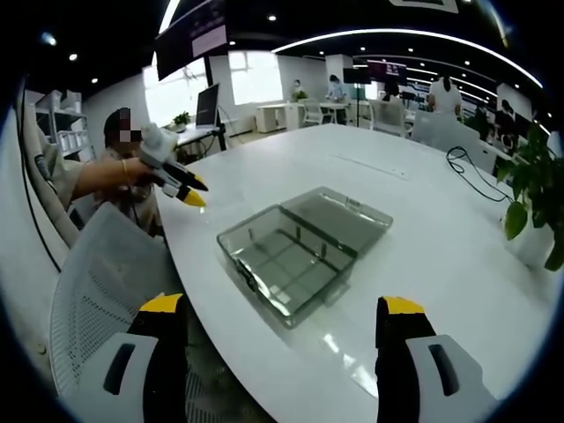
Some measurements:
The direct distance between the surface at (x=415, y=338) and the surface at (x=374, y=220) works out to 24.4 centimeters.
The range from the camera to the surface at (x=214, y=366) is 15.1 centimeters.
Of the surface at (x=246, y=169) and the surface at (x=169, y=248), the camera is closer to the surface at (x=169, y=248).
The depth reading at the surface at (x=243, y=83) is 409.0 centimeters.
